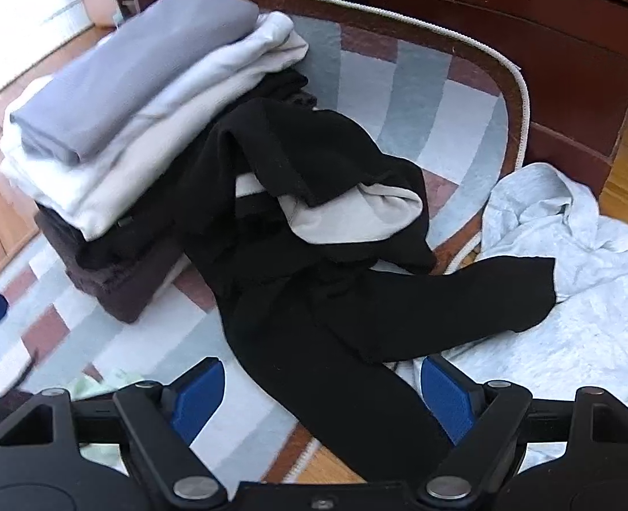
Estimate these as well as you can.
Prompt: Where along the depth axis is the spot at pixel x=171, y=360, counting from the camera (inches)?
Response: The spot at pixel x=171, y=360 sits about 19.7 inches away.

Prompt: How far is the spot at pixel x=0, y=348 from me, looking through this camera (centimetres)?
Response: 54.6 centimetres from the camera.

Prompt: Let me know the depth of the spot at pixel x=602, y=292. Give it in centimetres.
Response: I'd say 45.0 centimetres.

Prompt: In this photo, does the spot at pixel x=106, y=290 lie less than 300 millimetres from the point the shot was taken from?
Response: no

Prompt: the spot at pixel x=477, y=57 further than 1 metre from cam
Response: no

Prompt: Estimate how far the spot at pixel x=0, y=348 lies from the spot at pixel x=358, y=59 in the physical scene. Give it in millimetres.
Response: Close to 768 millimetres.

